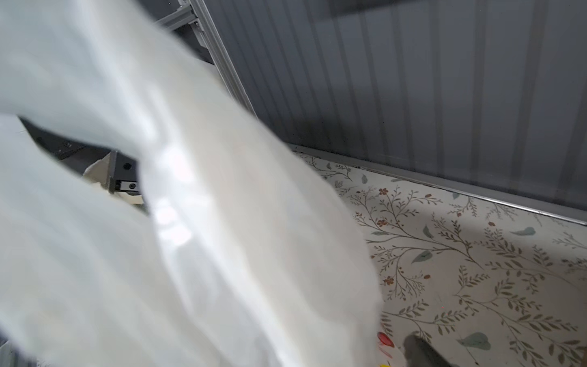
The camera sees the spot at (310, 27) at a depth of 0.536 metres.
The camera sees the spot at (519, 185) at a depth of 0.424 metres.
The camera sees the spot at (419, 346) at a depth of 0.083 metres.
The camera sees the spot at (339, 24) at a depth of 0.486 metres.
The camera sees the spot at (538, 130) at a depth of 0.364 metres.
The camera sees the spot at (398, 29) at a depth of 0.417 metres.
